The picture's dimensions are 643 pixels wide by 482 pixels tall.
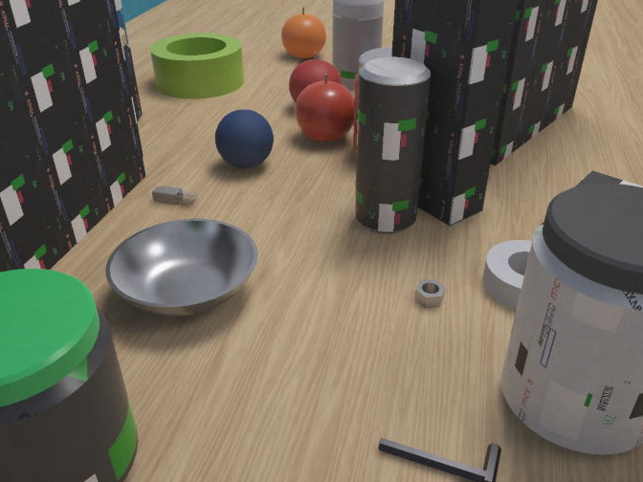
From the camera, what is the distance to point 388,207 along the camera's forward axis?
0.492 m

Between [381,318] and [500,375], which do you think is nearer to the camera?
[500,375]

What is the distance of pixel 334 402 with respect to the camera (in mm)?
364

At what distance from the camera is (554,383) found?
31.3cm

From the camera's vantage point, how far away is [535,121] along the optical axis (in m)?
0.653

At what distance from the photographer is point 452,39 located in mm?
448

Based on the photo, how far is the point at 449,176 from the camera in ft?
1.639

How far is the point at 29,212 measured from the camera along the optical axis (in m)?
0.440

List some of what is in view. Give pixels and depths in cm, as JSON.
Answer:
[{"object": "bowl", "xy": [182, 266], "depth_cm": 46.9}, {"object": "nut", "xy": [430, 294], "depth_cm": 43.0}, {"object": "jar", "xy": [19, 382], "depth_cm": 24.6}, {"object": "ball", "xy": [244, 139], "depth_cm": 57.1}]

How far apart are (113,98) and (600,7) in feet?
3.188

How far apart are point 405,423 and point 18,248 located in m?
0.292

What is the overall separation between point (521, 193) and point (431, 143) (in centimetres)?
11.9

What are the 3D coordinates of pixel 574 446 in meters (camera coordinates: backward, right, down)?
(-0.326, 0.135, 0.109)

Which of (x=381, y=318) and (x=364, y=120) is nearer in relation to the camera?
(x=381, y=318)

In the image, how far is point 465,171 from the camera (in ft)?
1.630

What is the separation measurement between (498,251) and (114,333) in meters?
0.280

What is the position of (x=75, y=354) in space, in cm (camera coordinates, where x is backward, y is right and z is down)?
(-26.3, -10.5, 4.8)
